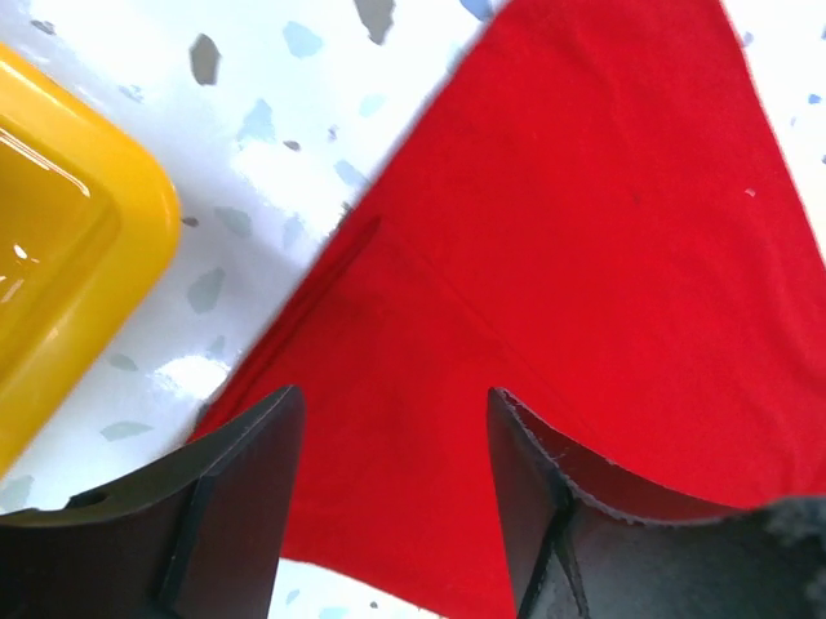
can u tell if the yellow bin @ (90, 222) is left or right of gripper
left

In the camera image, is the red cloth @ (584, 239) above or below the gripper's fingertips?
above

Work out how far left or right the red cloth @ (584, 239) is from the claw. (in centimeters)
8.6 to the right

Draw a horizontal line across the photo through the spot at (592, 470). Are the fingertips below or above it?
above

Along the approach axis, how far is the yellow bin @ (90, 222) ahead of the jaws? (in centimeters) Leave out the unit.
3.9

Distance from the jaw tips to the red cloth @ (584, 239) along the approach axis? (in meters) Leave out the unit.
0.105

